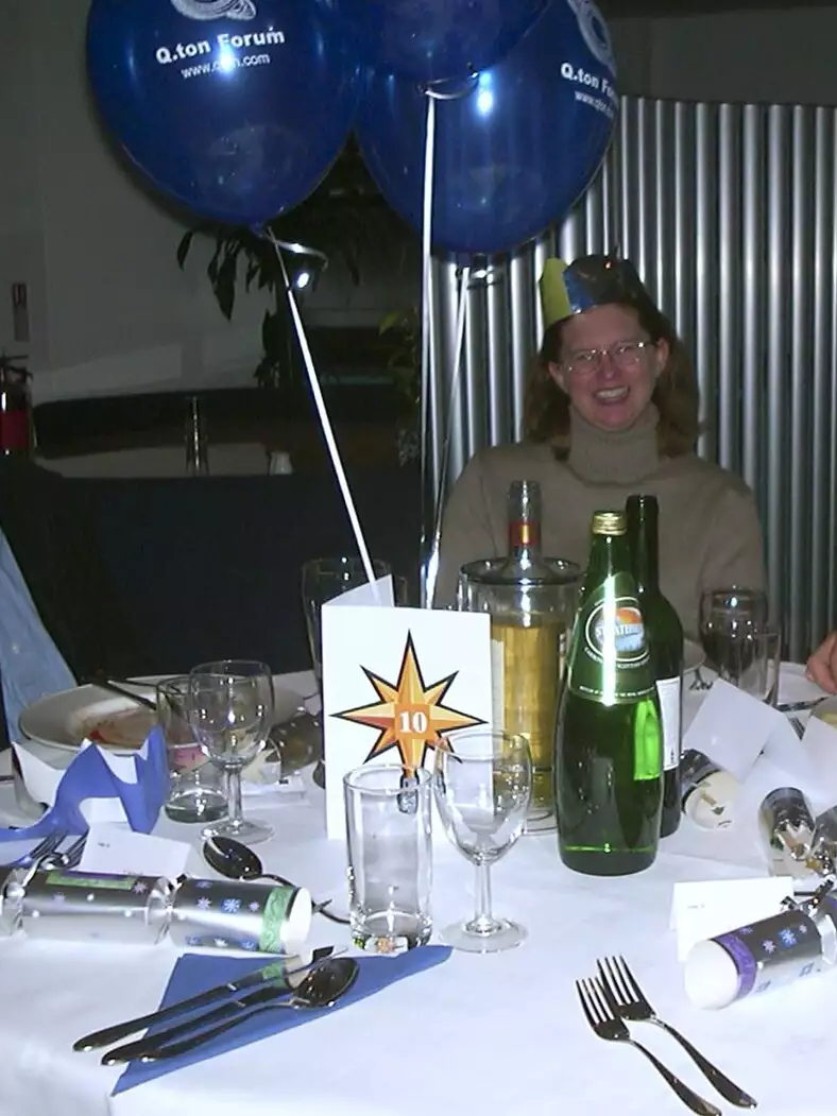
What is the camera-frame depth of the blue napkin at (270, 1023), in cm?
102.7
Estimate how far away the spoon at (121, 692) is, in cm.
172.5
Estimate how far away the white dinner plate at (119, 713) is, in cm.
166.1
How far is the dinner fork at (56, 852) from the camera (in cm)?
125.4
